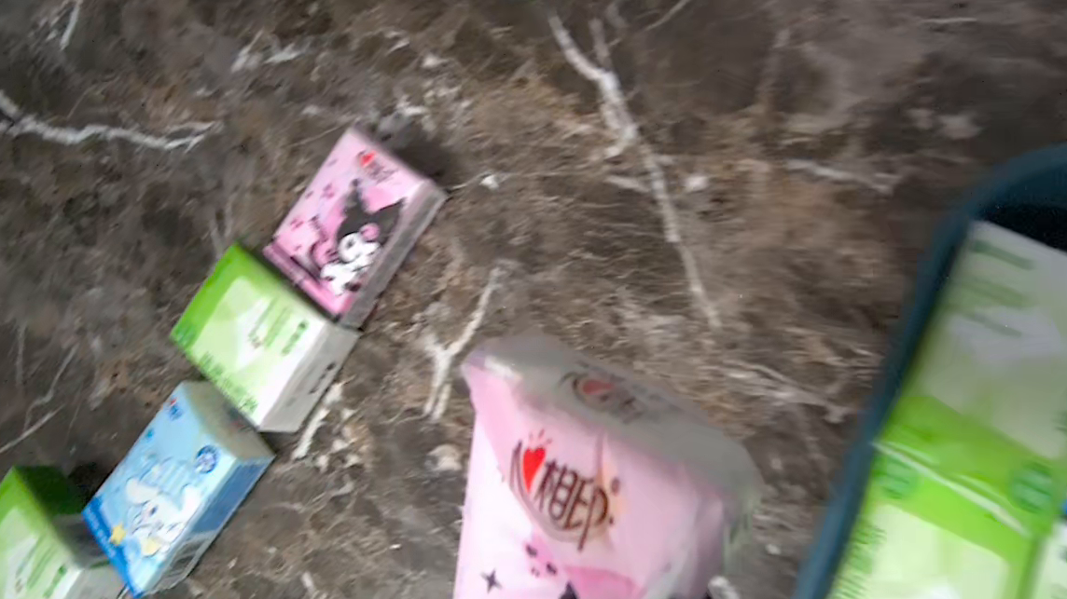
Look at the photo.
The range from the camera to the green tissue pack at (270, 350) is twenty-eight centimetres.
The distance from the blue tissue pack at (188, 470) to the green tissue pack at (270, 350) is six centimetres.
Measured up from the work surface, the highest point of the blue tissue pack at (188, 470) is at three centimetres.
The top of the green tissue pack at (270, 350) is three centimetres above the work surface.
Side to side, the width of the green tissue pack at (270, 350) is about seven centimetres.
